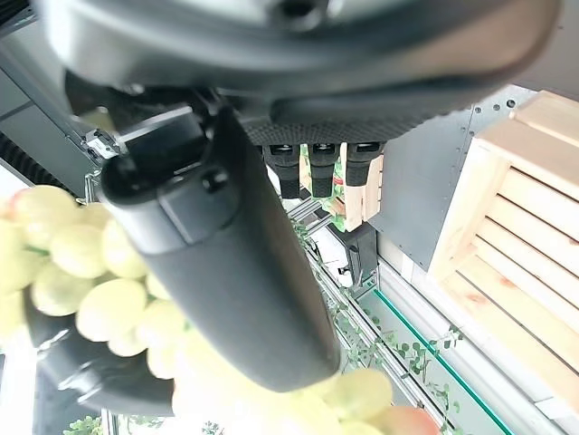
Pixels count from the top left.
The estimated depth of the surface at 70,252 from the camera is 11cm.
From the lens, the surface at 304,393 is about 10cm away.
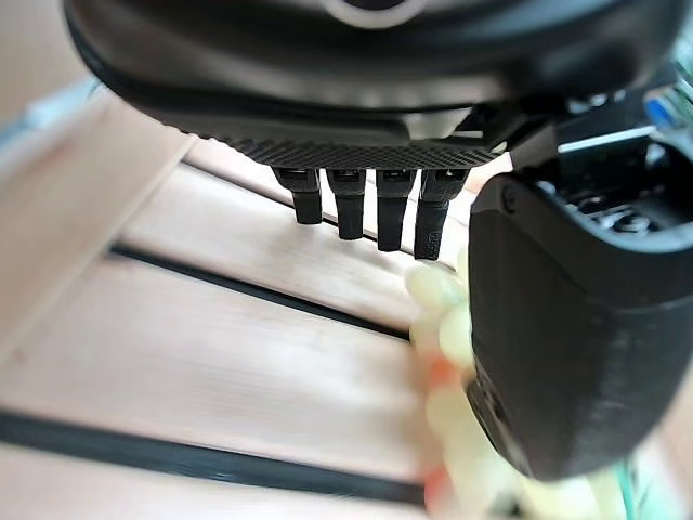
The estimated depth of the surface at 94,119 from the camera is 14cm.
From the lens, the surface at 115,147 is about 14cm away.
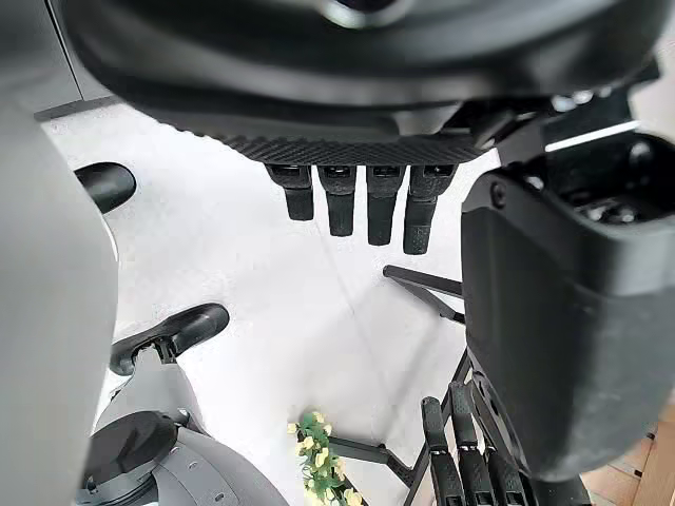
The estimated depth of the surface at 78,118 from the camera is 47cm.
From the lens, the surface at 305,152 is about 8cm away.
